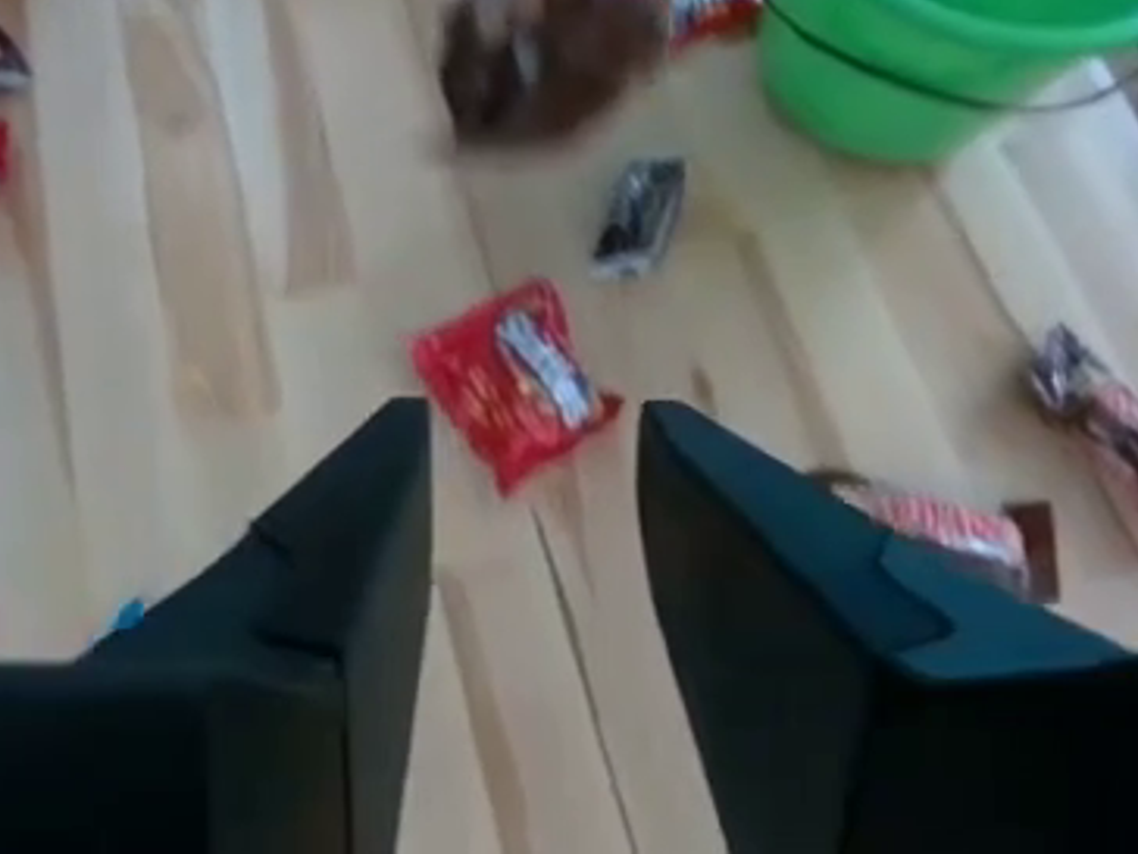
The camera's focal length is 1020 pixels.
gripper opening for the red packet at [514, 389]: 0.05 m
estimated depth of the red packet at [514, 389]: 0.41 m
